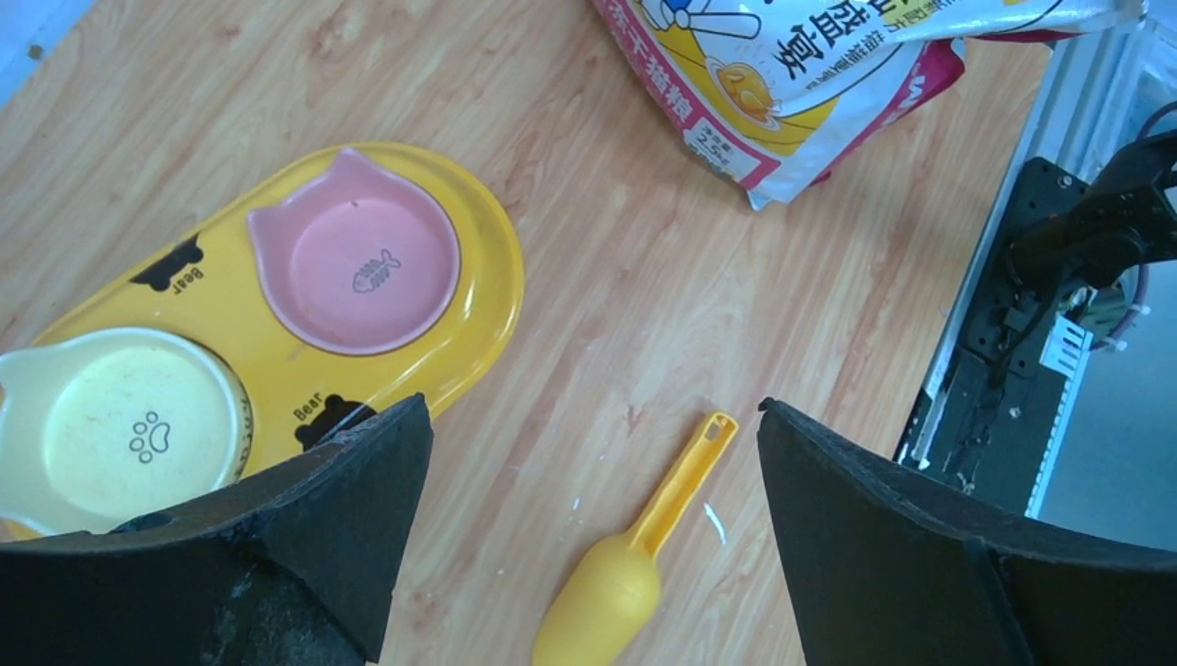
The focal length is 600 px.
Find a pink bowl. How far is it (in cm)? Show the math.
Location: (354, 265)
Edges: (275, 314), (439, 204)
Span in the image = sqrt((439 - 275)^2 + (314 - 204)^2) = 197 px
Physical span: about 12.8 cm
Depth = focal length * physical span / span in the image = 600 * 12.8 / 197 = 39.0 cm
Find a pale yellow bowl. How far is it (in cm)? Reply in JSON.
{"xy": [118, 432], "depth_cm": 36.9}
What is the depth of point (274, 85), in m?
0.453
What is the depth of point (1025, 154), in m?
0.549
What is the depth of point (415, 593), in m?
0.413
